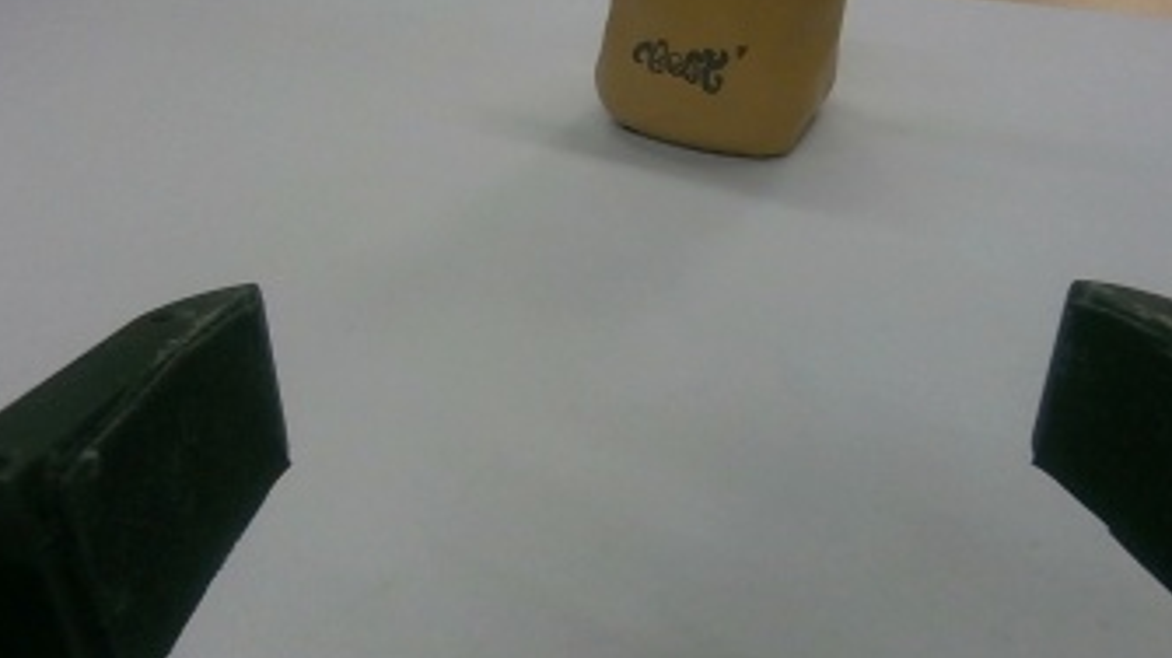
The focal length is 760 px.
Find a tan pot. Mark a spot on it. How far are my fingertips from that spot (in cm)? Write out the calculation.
Where the fingertips would meet: pixel (664, 373), depth ≈ 11.2 cm
Tan pot: pixel (725, 29), depth ≈ 23.0 cm
Forward = object depth - fingertip depth = 23.0 - 11.2 = 11.8 cm
Right of the fingertips ≈ 2.8 cm
Down from the fingertips ≈ -9.7 cm
Total distance = √(forward² + right² + down²) = √(11.8² + 2.8² + (-9.7)²) = 15.5 cm
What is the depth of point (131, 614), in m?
0.06
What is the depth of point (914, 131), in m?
0.27
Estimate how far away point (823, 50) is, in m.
0.24
